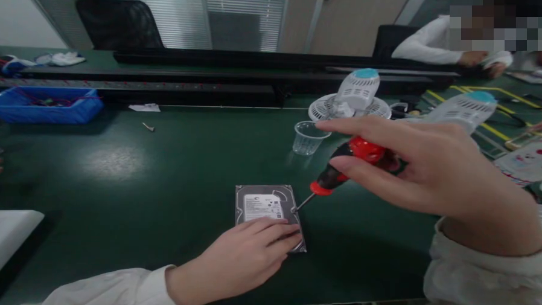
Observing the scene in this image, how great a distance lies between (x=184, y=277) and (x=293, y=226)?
155mm

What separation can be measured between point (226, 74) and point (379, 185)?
664 millimetres

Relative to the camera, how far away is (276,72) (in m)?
0.711

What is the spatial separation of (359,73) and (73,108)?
666 millimetres

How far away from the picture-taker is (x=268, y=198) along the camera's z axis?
1.020 ft

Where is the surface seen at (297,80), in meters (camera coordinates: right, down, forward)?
(0.078, -0.291, 0.658)

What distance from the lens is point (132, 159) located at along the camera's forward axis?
1.579 ft

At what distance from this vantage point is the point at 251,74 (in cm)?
66.4

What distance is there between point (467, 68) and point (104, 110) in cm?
148.4

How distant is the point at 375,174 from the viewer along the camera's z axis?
13.8cm

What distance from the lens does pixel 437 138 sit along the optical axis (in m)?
0.122

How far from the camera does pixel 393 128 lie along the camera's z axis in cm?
13.1

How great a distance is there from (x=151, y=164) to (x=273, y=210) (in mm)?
400

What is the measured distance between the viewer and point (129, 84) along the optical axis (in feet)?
1.804

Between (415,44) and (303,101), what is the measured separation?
79.8 cm

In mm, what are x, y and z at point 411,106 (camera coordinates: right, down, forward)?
(449, -189, 692)

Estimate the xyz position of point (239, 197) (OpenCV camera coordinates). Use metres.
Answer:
(-0.053, 0.103, 0.306)

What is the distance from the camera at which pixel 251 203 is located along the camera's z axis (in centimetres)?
29.8
